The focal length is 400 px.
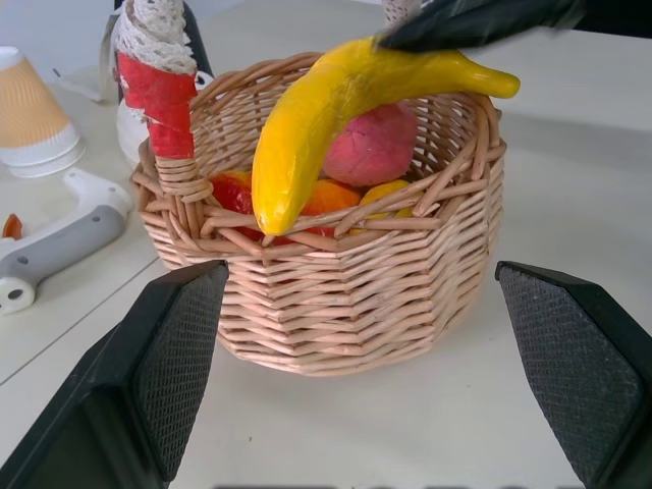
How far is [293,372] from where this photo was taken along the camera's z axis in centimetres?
21.5

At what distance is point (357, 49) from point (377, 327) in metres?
0.123

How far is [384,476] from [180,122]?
169mm

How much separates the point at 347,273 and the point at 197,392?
0.291 feet

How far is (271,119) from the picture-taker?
0.147 meters

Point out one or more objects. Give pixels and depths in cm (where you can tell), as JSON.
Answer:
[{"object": "wicker basket", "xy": [346, 296], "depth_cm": 16.8}, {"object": "red-and-yellow mango-like fruit", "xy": [314, 201]}, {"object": "banana", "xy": [336, 111], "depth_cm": 15.9}]

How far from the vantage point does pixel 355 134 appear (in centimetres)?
22.1

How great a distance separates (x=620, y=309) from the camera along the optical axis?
70 millimetres

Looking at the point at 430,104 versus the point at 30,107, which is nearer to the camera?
the point at 430,104

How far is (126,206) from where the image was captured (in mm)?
326

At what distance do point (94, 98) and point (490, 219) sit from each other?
0.496 meters

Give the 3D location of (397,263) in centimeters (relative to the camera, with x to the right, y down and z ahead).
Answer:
(2.9, 0.7, 16.0)

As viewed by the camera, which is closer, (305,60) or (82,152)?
(305,60)

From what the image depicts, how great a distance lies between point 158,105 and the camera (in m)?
0.134

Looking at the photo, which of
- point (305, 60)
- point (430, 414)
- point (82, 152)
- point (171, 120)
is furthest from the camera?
point (82, 152)

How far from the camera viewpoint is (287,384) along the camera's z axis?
211mm

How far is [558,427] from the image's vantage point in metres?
0.078

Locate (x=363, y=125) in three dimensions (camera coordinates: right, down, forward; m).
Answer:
(0.020, -0.065, 0.219)
